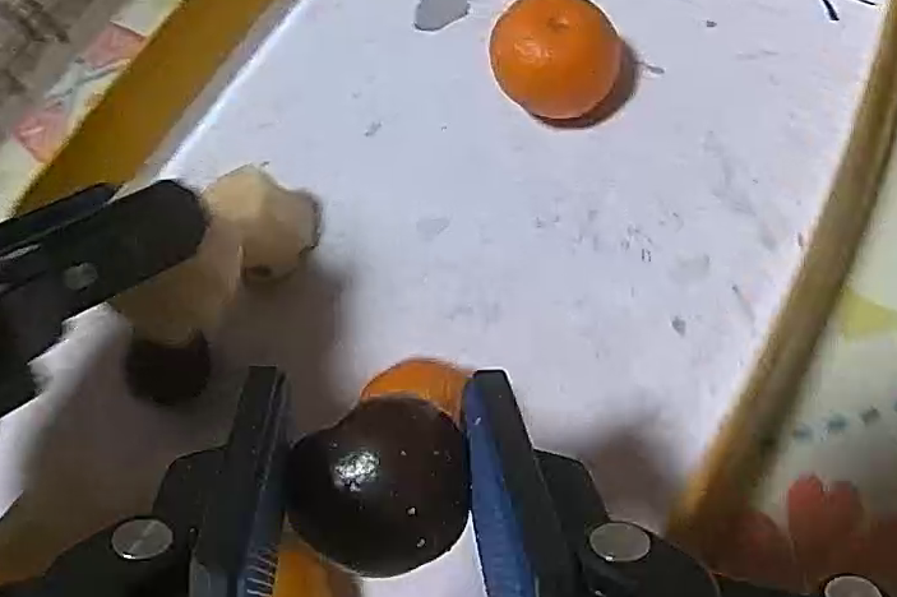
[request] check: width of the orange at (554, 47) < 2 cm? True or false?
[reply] false
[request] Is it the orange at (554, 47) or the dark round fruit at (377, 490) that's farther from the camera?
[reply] orange
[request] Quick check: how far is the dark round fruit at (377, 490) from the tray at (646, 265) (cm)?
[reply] 11.1
